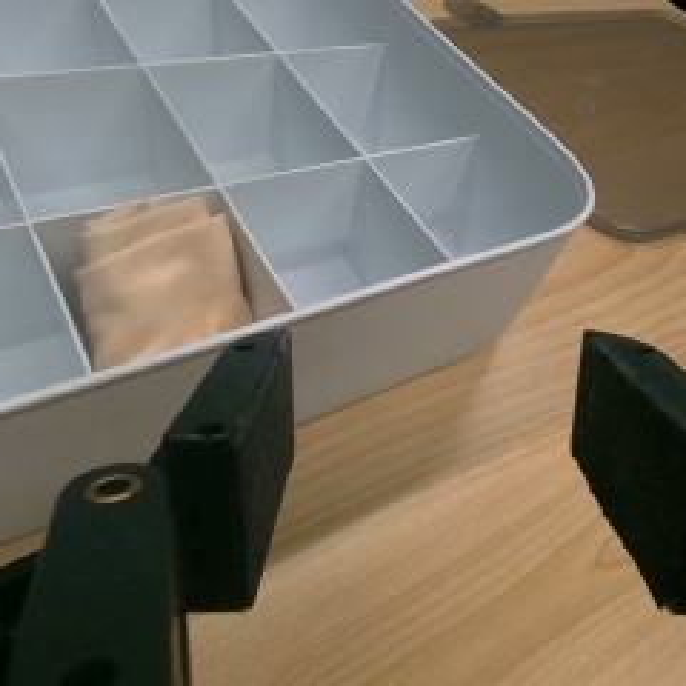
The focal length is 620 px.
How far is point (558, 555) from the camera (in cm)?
22.3
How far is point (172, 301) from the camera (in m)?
0.201
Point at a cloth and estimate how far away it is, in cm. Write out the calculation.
Pixel: (158, 281)
Edges: (82, 295), (234, 257)
Span in pixels = sqrt((234 - 82)**2 + (295 - 257)**2) = 157 px
True span ~ 4.9 cm
Distance from the camera = focal length * true span / span in pixels = 620 * 4.9 / 157 = 19.4 cm
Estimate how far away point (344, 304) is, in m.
0.168
